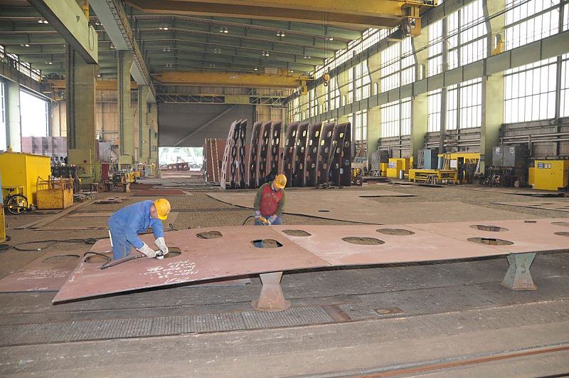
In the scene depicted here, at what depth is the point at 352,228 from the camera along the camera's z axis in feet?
17.6

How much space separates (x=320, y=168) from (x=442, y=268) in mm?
12609

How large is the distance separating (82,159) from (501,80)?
63.8ft

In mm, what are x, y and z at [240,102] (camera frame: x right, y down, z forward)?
(-4474, -8662, 41656)

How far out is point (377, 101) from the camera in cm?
2872

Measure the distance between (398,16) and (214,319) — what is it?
67.4 ft

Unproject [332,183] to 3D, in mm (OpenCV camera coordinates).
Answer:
(2093, -248, 18047)

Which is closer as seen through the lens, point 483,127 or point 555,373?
point 555,373

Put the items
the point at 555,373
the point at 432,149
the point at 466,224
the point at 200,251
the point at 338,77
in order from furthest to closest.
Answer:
the point at 338,77
the point at 432,149
the point at 466,224
the point at 200,251
the point at 555,373

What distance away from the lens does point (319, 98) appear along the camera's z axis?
40.8 metres

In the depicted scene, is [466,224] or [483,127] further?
[483,127]

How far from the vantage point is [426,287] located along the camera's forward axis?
4.60m

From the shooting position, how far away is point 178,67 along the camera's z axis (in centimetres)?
3462

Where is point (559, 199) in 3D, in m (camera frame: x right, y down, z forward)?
(8.98, 0.35, 13.52)

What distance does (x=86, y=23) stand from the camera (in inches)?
522

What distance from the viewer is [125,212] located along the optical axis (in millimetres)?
4383

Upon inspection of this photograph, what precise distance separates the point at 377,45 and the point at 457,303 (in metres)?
26.5

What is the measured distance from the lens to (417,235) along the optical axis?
4902 millimetres

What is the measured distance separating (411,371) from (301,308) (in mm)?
1396

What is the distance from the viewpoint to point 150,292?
4.40 metres

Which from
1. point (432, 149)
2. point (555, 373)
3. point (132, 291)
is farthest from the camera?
point (432, 149)

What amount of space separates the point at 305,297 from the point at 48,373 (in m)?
2.38
